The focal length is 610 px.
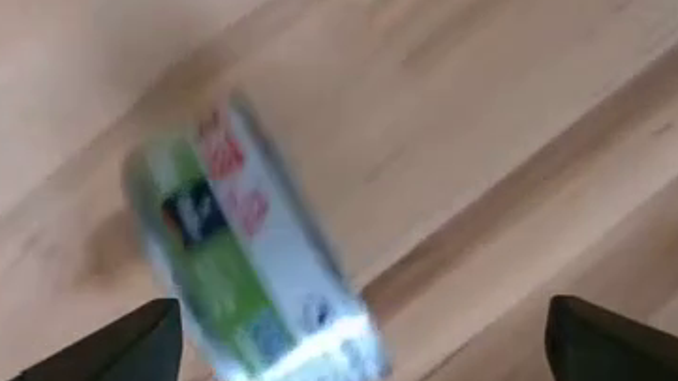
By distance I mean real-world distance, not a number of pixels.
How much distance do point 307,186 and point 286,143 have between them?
0.02 metres

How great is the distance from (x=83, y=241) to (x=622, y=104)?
0.20 meters

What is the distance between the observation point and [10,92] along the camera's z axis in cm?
18.0

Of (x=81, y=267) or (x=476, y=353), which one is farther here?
(x=476, y=353)

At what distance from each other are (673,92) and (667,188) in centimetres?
3.6

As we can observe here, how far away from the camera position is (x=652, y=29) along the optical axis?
0.743 feet

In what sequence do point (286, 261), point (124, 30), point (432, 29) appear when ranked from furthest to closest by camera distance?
point (432, 29) > point (124, 30) > point (286, 261)

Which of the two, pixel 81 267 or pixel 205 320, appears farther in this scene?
pixel 81 267

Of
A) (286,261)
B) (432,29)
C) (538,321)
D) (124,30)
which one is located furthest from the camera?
(538,321)

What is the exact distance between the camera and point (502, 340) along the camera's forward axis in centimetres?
23.3

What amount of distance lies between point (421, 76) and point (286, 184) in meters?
0.10

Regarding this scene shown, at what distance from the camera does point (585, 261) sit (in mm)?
235

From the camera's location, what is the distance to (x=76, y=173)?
0.19 m

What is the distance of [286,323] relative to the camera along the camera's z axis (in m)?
0.12

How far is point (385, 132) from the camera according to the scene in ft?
0.69

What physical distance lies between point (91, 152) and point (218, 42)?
53mm

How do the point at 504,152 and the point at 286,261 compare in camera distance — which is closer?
the point at 286,261

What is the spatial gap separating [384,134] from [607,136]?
0.282ft

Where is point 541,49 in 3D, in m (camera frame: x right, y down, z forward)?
(0.070, -0.049, 0.218)

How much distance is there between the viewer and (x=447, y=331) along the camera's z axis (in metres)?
0.23

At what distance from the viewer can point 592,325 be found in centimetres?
9.3

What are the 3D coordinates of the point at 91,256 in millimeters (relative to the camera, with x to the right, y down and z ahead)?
(-80, 21, 193)

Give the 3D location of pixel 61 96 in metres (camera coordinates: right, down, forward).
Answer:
(-0.085, -0.029, 0.184)
